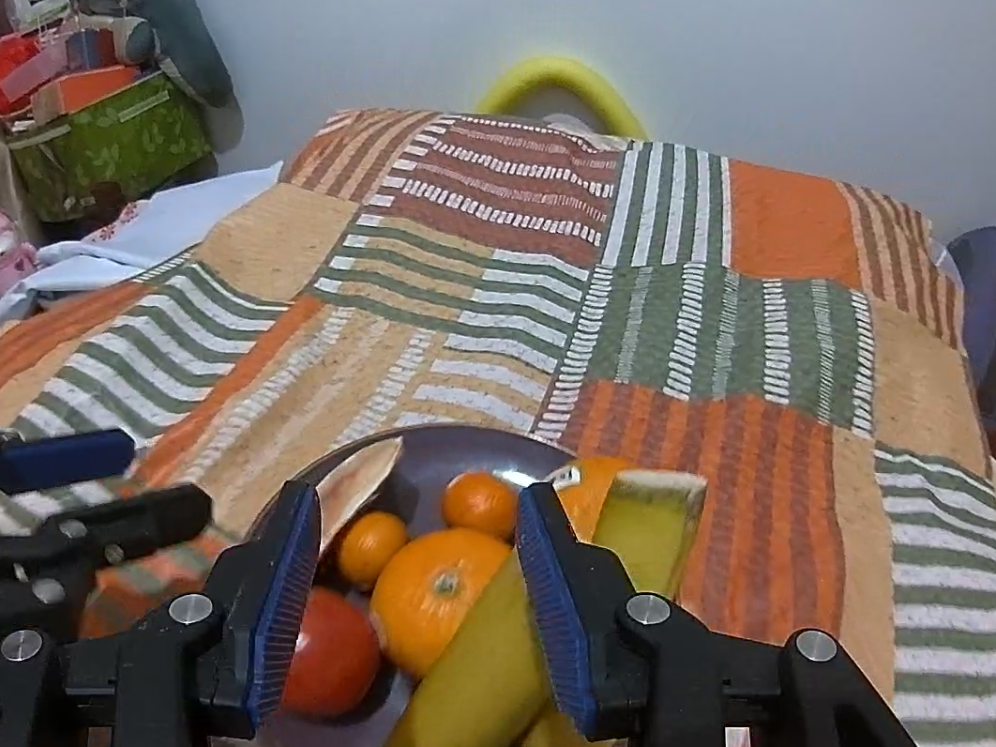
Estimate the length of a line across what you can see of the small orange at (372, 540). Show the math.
Actual size ≈ 3.4 cm
Edge pixels: (344, 576), (393, 514)
Apparent size = √((393 − 344)² + (576 − 514)²) = 79 px
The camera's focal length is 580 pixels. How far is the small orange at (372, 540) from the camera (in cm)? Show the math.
Distance from the camera = focal length × actual size ÷ apparent size = 580 × 3.4 ÷ 79 = 25.0 cm
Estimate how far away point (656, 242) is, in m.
0.43
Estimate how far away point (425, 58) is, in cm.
122.4
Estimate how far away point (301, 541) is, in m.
0.10
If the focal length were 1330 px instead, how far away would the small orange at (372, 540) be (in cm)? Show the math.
Distance from the camera = focal length × actual size ÷ apparent size = 1330 × 3.4 ÷ 79 = 57.2 cm
